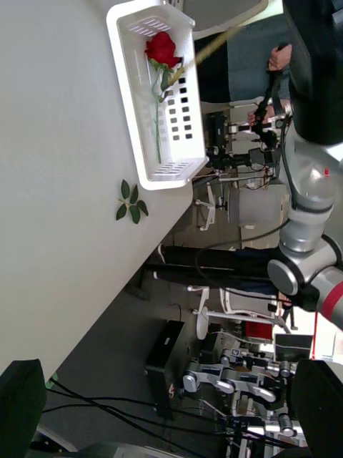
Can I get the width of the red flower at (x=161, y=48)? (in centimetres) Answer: 6.7 cm
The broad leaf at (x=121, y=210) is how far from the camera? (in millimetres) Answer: 622 mm
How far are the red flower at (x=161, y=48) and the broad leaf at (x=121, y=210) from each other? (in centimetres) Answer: 41.7 cm
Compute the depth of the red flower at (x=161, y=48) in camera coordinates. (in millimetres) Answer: 682 mm
